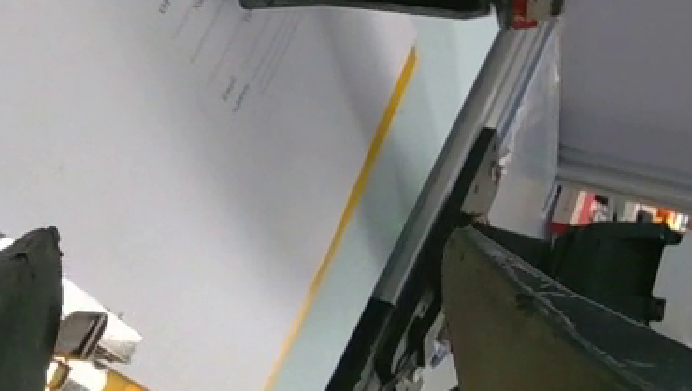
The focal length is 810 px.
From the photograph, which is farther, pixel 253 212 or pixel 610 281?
pixel 610 281

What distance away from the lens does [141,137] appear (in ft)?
0.766

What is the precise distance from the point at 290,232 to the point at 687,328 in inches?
9.35

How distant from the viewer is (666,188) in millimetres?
859

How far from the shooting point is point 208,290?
0.289 m

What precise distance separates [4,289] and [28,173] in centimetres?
9.3

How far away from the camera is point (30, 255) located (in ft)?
0.407

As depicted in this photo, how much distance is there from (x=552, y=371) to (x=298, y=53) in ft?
0.744

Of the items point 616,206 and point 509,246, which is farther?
point 616,206

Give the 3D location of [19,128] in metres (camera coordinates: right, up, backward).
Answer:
(-0.080, 0.016, -0.189)

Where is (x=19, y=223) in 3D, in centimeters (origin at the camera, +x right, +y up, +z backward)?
(-8.3, -0.7, -19.7)

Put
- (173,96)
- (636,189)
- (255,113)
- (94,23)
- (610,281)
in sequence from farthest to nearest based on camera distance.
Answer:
1. (636,189)
2. (610,281)
3. (255,113)
4. (173,96)
5. (94,23)

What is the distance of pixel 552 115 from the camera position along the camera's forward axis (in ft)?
2.671

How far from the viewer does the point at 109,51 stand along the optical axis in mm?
211

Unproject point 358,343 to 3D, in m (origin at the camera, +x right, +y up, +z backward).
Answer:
(0.005, -0.083, -0.469)

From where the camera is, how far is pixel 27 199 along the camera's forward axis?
0.647ft

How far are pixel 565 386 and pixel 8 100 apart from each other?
0.144 metres

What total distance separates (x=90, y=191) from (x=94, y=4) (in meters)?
0.052

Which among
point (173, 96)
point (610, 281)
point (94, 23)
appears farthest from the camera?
point (610, 281)

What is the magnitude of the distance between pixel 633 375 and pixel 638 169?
32.94 inches

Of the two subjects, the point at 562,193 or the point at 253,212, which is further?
the point at 562,193

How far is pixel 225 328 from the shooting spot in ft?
1.009

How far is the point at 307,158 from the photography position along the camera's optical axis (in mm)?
338
